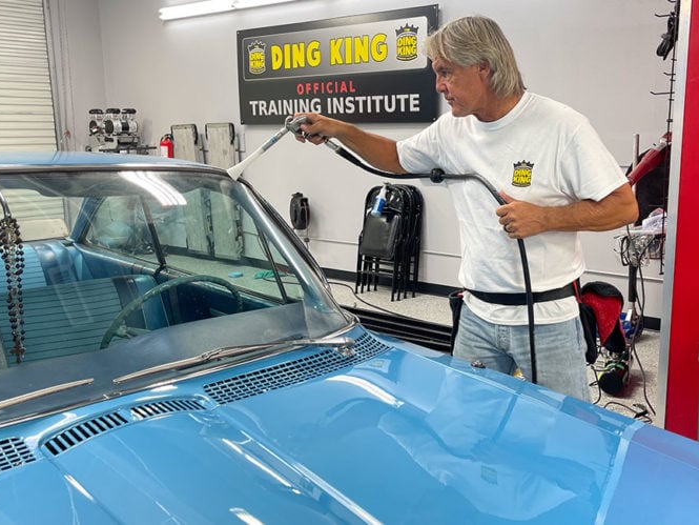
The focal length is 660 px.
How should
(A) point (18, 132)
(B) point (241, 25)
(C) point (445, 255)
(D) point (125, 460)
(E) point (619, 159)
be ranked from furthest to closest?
1. (A) point (18, 132)
2. (B) point (241, 25)
3. (C) point (445, 255)
4. (E) point (619, 159)
5. (D) point (125, 460)

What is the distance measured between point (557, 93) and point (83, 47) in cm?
688

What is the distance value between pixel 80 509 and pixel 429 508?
2.01ft

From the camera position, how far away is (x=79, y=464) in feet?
4.18

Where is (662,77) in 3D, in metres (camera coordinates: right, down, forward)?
(2.26, -1.34, 4.85)

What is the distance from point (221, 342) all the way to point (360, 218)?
514cm

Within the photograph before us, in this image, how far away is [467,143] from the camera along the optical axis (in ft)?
7.39

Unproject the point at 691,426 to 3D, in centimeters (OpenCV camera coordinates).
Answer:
(147, 71, 289)

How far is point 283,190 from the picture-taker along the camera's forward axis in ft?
24.6

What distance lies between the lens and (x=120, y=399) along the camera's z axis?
5.00ft

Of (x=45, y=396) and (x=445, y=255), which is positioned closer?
(x=45, y=396)

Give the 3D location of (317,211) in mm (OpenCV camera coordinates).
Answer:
(-346, -551, 7208)

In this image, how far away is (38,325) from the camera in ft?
5.45

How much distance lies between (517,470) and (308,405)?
488 mm

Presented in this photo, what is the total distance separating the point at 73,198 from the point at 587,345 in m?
1.76

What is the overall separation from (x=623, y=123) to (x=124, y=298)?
4.35m

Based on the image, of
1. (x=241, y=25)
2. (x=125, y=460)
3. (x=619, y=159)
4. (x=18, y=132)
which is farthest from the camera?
(x=18, y=132)

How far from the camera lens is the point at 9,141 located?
880cm

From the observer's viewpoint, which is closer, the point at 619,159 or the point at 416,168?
the point at 416,168

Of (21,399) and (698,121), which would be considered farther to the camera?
(698,121)

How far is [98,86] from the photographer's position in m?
9.45

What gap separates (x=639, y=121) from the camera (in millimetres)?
4984

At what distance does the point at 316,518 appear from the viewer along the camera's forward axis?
1.14 metres
